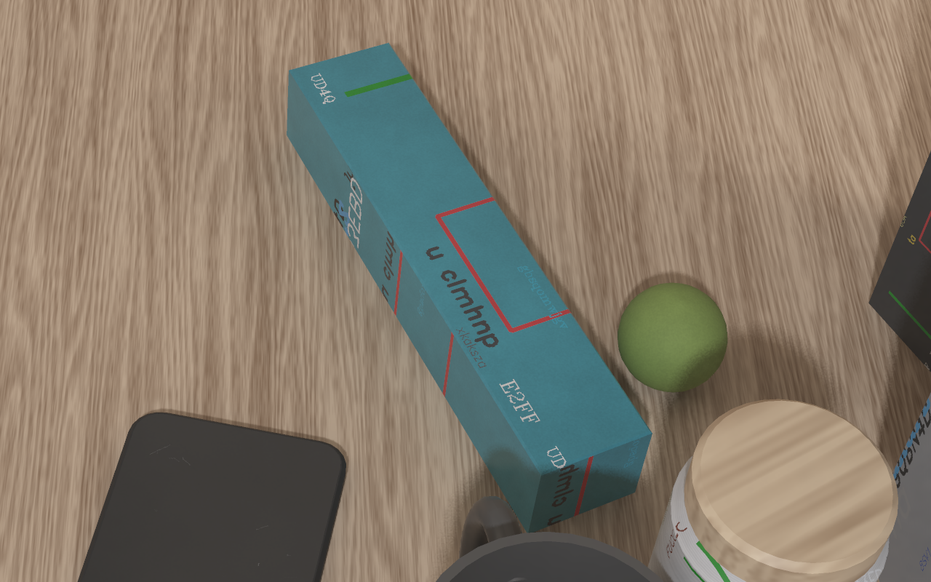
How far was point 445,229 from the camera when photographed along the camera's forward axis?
68.3 cm

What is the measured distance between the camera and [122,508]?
0.63 metres

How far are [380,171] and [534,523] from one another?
14.7 cm

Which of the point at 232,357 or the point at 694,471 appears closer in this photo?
the point at 694,471

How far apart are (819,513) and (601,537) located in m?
0.16

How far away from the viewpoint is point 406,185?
69.5 centimetres

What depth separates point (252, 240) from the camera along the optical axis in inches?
28.37

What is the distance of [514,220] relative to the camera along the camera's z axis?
0.74 metres

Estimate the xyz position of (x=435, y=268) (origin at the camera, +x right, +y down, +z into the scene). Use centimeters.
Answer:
(-1.1, -0.8, 67.1)

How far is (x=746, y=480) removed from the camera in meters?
0.50

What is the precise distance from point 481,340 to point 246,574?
0.11 m

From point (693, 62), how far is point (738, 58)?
0.02 meters

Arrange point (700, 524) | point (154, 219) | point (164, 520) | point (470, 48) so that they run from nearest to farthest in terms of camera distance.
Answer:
point (700, 524)
point (164, 520)
point (154, 219)
point (470, 48)

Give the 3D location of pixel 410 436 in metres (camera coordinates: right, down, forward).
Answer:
(-0.020, 0.052, 0.669)

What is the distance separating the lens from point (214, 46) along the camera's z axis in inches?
30.97

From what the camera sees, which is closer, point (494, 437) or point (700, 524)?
point (700, 524)

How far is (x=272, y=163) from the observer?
747 millimetres
